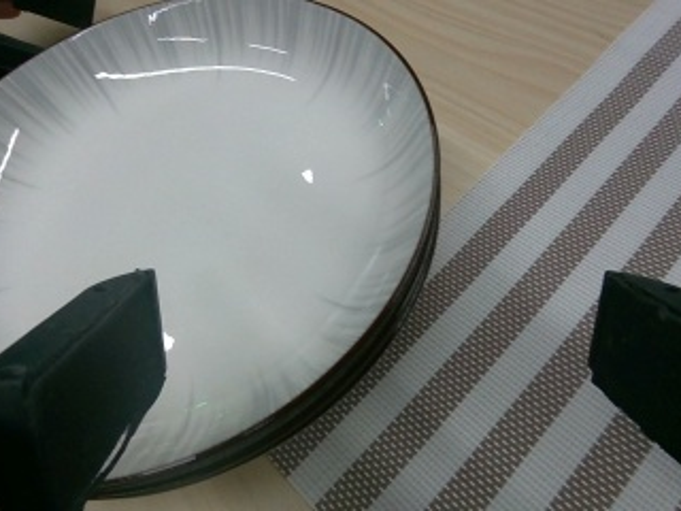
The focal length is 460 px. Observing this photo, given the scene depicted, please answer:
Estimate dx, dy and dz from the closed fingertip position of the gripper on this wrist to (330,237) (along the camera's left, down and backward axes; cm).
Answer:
(1.1, -1.3, -5.7)

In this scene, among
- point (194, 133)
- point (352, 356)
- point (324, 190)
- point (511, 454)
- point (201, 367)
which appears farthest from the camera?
point (194, 133)

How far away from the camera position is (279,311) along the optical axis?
0.161m

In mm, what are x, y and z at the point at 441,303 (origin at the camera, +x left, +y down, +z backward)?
(-35, 17, -160)

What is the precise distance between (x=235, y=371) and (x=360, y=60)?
4.73 inches

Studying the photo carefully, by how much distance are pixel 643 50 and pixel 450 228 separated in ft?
0.420

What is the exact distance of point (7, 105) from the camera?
0.602ft

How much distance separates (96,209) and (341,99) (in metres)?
0.111

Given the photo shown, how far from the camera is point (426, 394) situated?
14.5 cm

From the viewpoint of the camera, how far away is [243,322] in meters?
0.161

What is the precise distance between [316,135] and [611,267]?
0.117 metres

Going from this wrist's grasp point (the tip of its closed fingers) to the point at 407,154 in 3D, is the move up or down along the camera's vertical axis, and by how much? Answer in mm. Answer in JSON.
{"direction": "up", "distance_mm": 40}

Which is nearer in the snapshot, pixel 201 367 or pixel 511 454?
pixel 511 454

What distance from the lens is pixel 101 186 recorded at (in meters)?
0.195

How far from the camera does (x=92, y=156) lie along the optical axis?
0.198 meters

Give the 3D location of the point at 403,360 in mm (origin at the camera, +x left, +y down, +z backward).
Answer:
(-20, 34, -152)

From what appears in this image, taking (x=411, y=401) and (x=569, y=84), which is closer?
(x=411, y=401)

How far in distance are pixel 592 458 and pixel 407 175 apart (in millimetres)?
100

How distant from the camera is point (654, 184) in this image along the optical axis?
17.1cm

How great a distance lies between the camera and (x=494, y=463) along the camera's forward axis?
0.133 m

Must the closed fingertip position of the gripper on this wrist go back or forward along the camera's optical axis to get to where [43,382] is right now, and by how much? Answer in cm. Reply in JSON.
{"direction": "back", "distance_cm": 5.6}

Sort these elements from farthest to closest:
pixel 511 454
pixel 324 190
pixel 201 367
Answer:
pixel 324 190, pixel 201 367, pixel 511 454

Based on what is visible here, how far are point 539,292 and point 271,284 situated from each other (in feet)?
0.304

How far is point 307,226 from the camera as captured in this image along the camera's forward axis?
17.4 cm

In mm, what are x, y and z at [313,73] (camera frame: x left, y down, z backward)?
(11, -73, -185)

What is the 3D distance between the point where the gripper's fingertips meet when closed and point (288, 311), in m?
0.055
